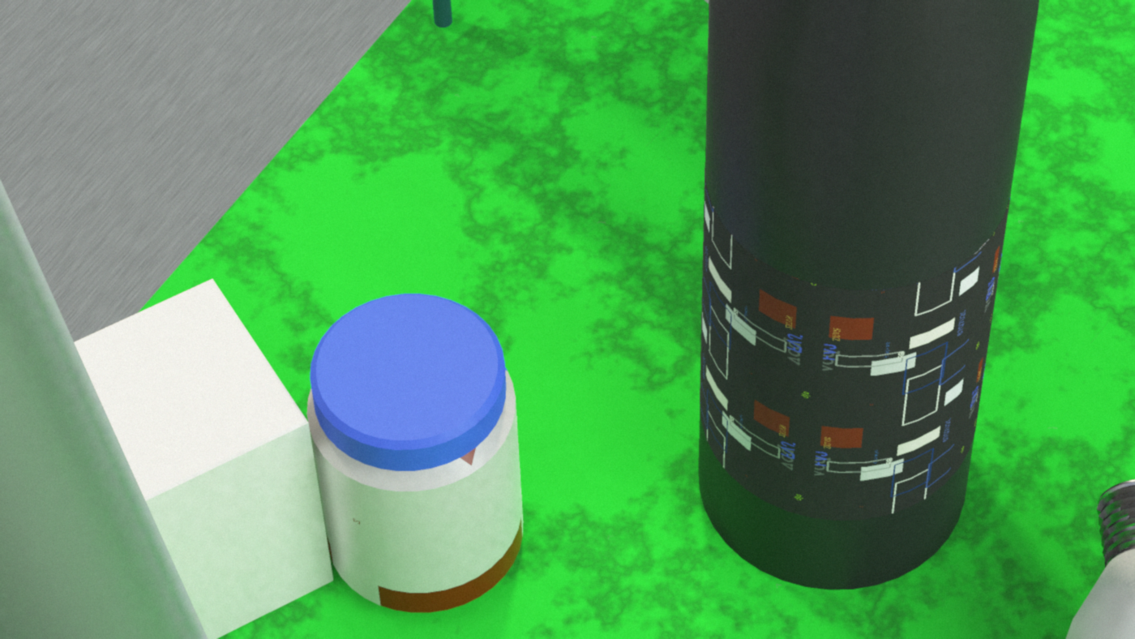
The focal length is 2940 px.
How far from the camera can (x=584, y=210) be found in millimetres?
1040

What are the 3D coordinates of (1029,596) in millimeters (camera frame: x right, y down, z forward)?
(147, 88, 938)

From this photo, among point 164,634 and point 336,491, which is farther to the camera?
point 336,491

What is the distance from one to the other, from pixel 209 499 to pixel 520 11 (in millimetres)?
292

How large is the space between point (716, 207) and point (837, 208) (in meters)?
0.053

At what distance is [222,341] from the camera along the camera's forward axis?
89.6cm

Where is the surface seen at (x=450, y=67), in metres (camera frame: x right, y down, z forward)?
(-0.043, -0.093, 1.083)

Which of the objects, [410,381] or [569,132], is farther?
[569,132]

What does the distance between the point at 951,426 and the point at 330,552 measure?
0.204m

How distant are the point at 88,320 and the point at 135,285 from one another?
41mm

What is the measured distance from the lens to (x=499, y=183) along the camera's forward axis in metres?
1.048

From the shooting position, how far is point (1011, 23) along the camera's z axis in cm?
76.4

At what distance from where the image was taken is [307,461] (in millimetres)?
891

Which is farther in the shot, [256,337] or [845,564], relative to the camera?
[256,337]

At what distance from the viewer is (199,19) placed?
2.120 m

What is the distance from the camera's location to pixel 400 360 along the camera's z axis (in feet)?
2.898

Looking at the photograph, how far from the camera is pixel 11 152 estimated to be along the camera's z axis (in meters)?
2.046
